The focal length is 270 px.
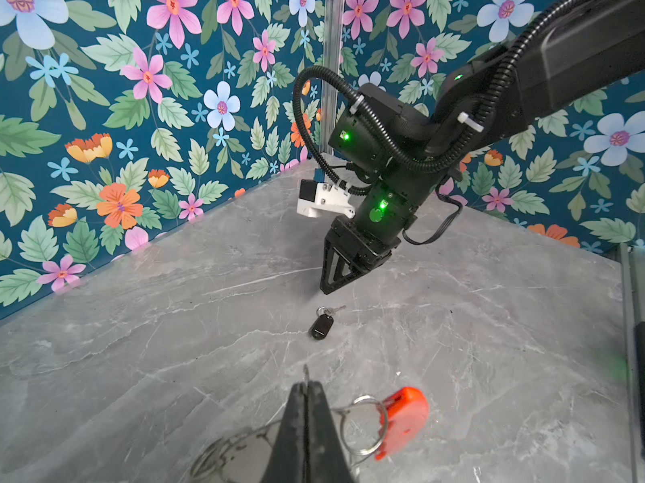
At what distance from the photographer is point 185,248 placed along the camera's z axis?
1.653ft

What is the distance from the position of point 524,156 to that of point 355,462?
0.645 metres

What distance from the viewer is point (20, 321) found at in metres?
0.376

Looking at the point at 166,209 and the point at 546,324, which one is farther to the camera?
the point at 166,209

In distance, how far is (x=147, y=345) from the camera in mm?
363

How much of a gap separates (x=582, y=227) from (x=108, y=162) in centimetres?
92.9

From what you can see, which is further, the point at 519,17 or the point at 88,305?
the point at 519,17

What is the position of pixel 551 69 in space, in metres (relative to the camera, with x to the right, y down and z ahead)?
(0.158, -0.112, 0.197)

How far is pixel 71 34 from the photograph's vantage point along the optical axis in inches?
13.79

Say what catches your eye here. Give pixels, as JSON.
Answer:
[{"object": "keyring", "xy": [360, 425]}]

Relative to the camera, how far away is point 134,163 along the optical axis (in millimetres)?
469

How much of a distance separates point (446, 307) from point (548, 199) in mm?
392

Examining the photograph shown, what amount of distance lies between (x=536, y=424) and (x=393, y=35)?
0.726 meters

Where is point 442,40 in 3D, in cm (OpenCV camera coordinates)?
(25.3, -40.1, 59.3)

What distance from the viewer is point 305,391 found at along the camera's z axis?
0.298 feet

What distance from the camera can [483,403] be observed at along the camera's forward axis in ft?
1.101

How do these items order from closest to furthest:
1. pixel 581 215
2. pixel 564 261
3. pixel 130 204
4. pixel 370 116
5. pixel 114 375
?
pixel 370 116 → pixel 114 375 → pixel 130 204 → pixel 564 261 → pixel 581 215

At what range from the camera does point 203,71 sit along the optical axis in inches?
19.95
